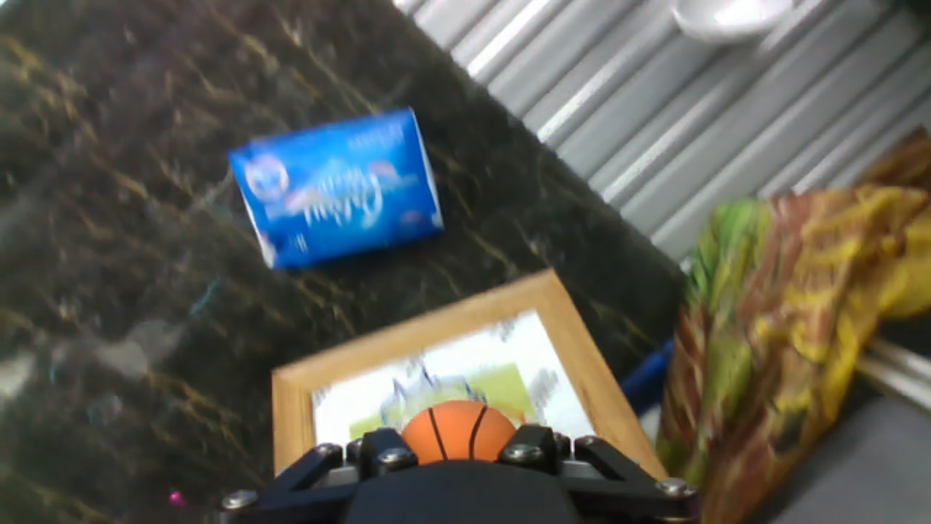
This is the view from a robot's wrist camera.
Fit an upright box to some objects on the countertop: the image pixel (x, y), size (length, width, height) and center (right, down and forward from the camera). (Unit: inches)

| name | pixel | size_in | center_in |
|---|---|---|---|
| wooden picture frame | [611, 417] | [10.6, 3.9, 6.5] | [-1.0, 3.9, 19.9] |

